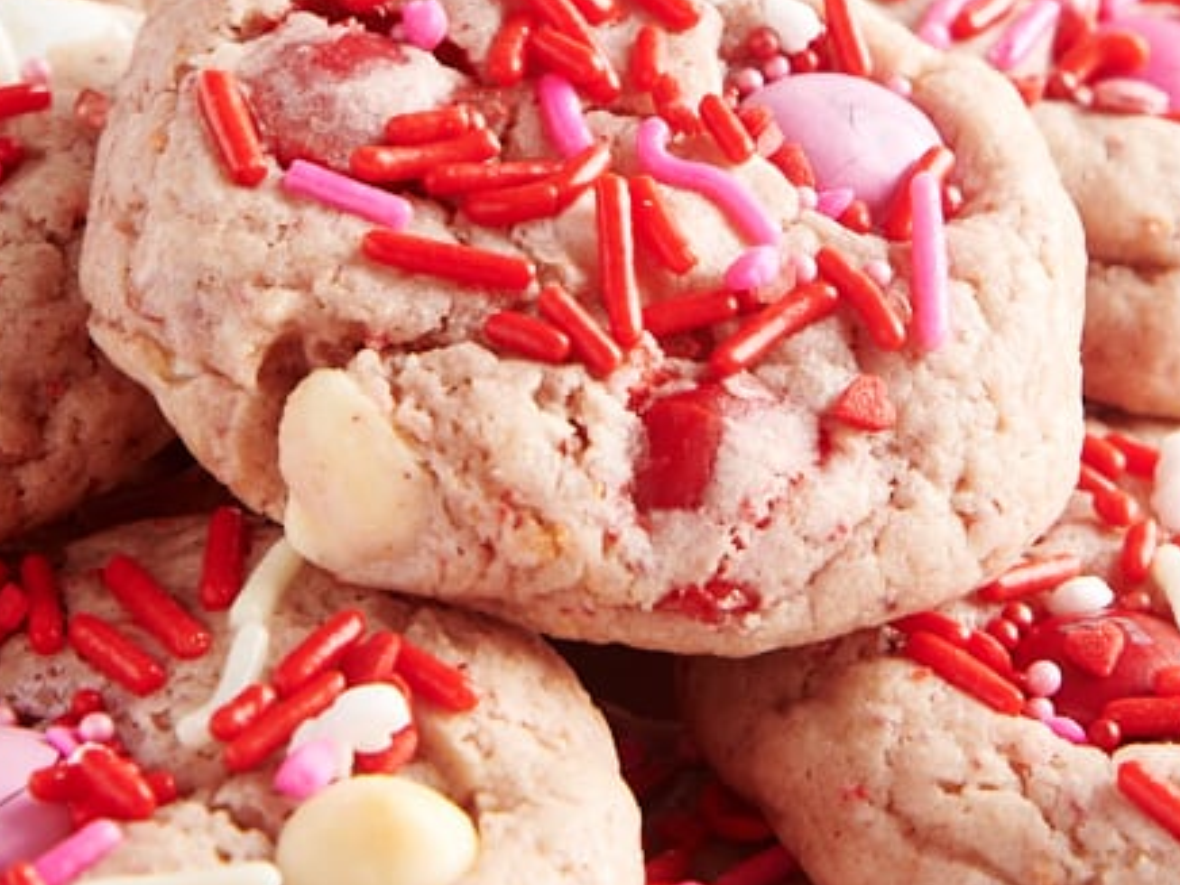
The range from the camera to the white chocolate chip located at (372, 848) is 350mm.
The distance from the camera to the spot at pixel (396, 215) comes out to 371mm.
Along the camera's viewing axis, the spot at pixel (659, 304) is 370mm out.
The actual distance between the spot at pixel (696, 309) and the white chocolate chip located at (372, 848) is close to 43mm.
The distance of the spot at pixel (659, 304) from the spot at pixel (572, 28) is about 22mm.
